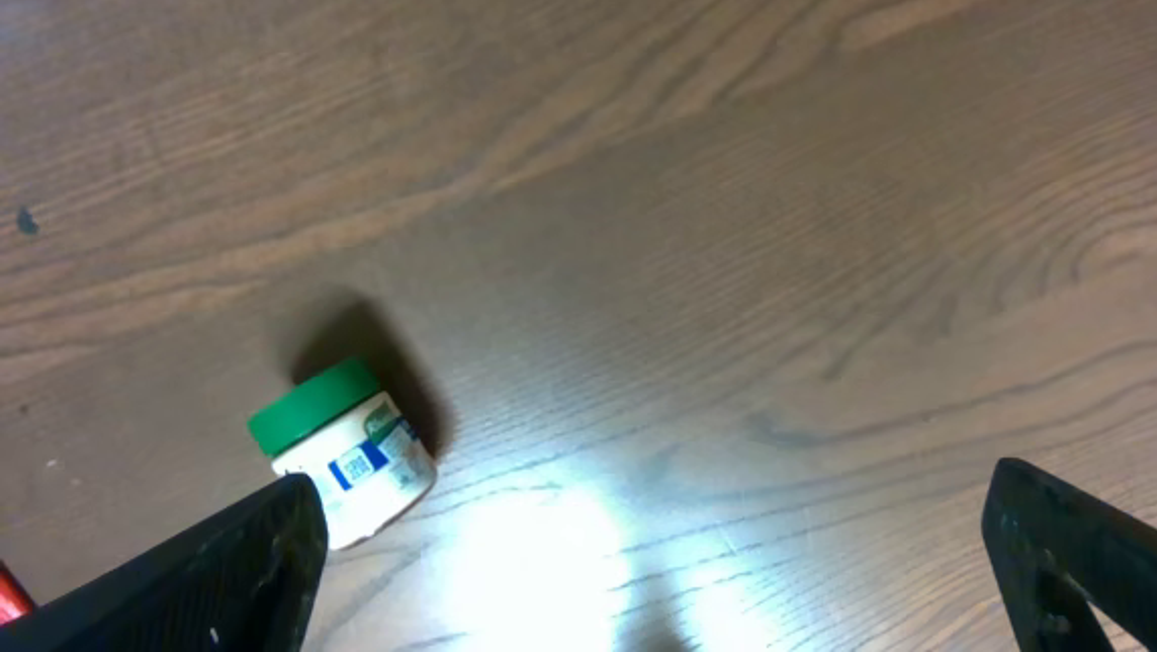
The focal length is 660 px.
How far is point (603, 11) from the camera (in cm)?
38.1
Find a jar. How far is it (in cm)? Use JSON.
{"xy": [334, 436], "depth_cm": 32.2}
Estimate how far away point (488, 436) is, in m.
0.395
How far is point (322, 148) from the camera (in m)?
0.380
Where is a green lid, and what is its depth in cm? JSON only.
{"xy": [280, 426], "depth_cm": 32.5}
